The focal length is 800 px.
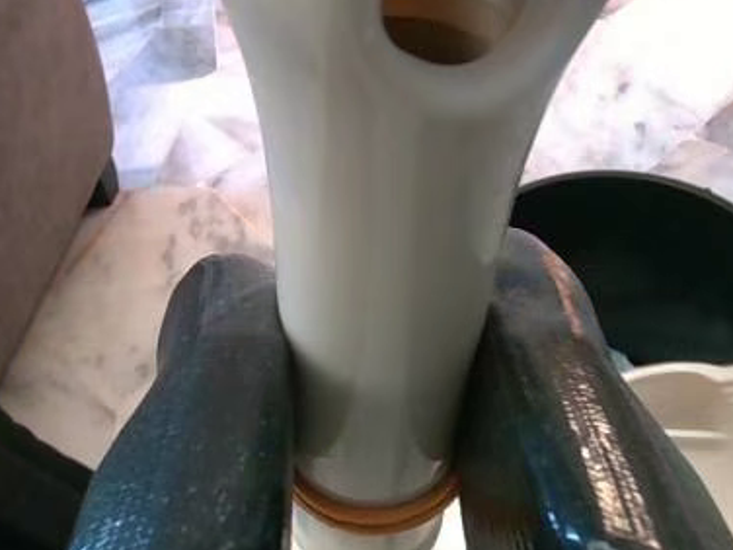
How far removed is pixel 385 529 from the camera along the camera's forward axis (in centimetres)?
9.1

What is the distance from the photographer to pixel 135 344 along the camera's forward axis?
1.112m

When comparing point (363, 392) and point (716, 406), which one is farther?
point (716, 406)

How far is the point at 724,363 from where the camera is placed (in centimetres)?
80.9

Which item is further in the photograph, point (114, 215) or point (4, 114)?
point (114, 215)

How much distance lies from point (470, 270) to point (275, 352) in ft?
0.070

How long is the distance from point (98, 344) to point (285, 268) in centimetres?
111.5

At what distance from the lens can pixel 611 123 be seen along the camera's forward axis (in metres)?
1.288

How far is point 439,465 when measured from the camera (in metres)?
0.089

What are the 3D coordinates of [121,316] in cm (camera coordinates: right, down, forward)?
(-35.9, 6.1, 115.5)

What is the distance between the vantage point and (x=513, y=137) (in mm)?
73

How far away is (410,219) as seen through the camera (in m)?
0.065

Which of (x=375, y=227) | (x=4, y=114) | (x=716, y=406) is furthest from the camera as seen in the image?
(x=4, y=114)

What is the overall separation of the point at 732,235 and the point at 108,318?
829mm

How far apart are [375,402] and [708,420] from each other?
566 mm

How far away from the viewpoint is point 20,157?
3.206 feet

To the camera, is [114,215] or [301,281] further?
[114,215]

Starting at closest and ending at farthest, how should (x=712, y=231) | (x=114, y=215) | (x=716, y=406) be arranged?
(x=716, y=406) < (x=712, y=231) < (x=114, y=215)

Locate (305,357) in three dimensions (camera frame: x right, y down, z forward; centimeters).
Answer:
(-0.6, 0.8, 8.0)

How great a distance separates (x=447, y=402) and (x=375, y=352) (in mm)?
12

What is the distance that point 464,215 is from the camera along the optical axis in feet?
0.226

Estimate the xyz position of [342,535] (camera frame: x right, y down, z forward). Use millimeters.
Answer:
(-3, 31, 95)
